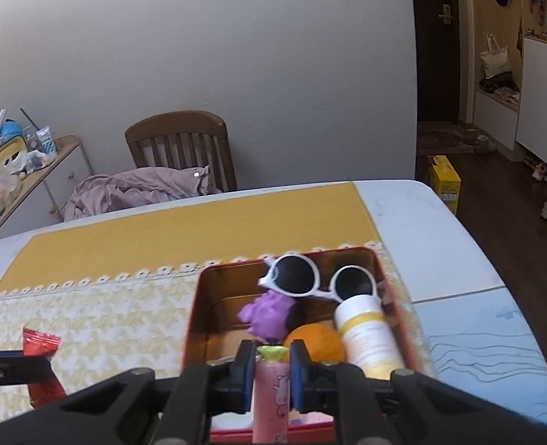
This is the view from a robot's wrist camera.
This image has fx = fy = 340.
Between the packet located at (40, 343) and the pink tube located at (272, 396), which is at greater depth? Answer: The packet.
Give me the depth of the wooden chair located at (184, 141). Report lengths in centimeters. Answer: 118.5 cm.
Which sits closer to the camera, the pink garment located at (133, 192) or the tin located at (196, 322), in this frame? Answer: The tin.
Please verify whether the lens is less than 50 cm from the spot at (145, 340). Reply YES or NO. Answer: YES.
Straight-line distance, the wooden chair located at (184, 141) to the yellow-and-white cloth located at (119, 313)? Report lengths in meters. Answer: 0.888 m.
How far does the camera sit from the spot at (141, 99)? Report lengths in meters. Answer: 1.142 m.
